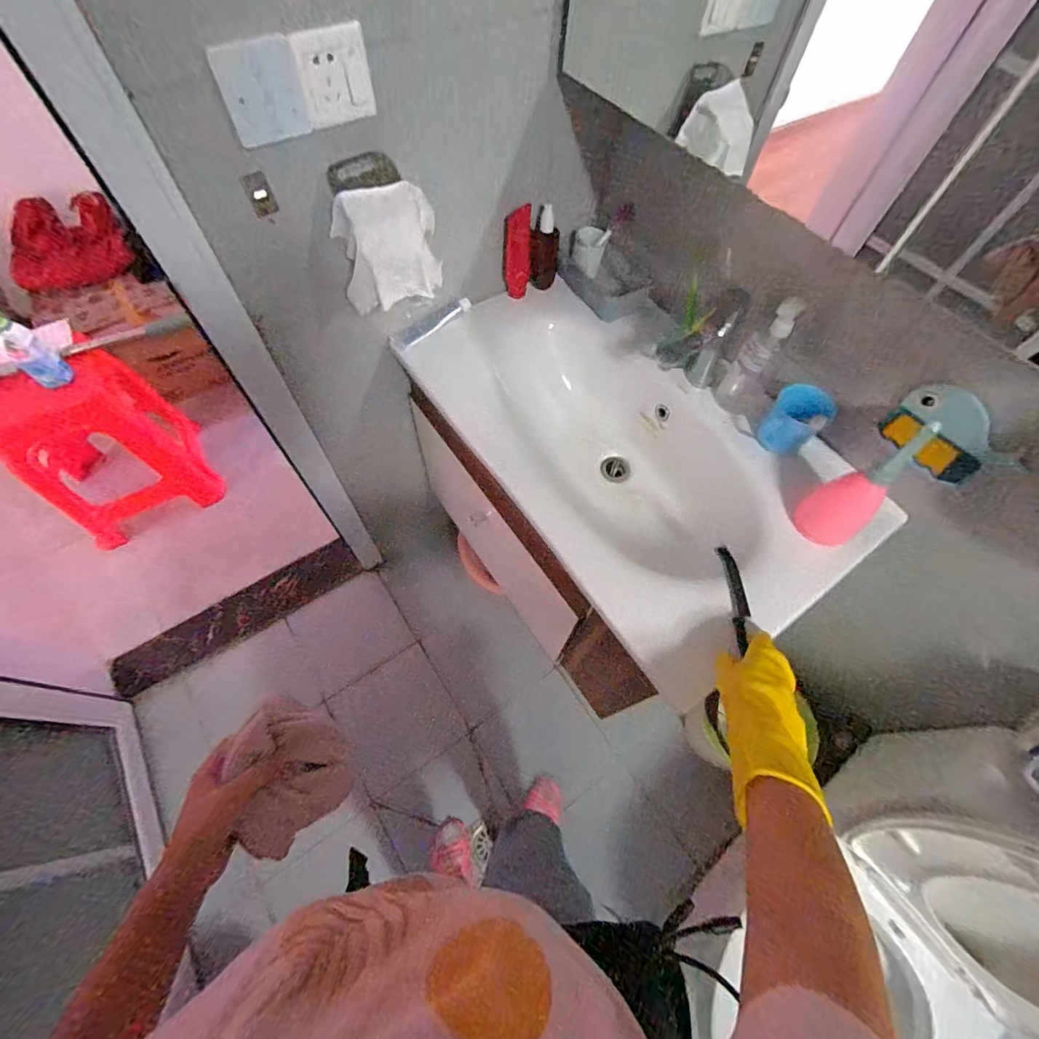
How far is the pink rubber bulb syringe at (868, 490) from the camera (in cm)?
62.9
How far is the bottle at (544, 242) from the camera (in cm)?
92.0
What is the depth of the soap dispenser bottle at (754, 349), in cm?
75.3
